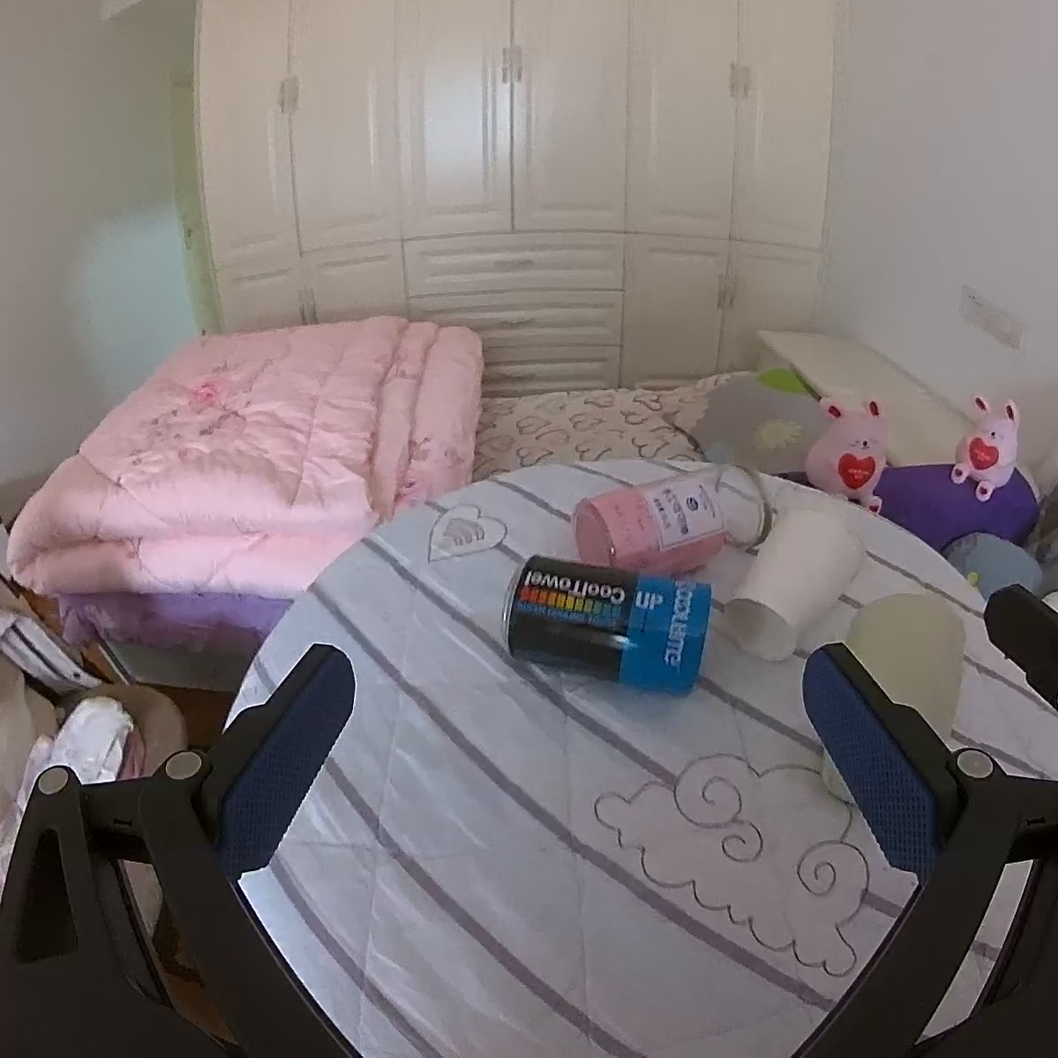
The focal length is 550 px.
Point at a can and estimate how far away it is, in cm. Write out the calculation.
Position in the image: (614, 622)
Edge pixels: (503, 610), (705, 641)
Span in pixels = sqrt((705 - 503)^2 + (641 - 610)^2) = 204 px
Physical span: about 10.9 cm
Distance = focal length * physical span / span in pixels = 550 * 10.9 / 204 = 29.4 cm
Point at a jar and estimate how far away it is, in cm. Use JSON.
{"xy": [649, 521], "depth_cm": 34.3}
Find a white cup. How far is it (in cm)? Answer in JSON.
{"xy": [799, 582], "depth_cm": 30.6}
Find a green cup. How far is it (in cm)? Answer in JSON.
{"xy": [910, 653], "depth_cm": 23.6}
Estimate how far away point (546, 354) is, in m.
1.97
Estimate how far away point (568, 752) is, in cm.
27.0
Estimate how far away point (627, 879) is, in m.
0.21
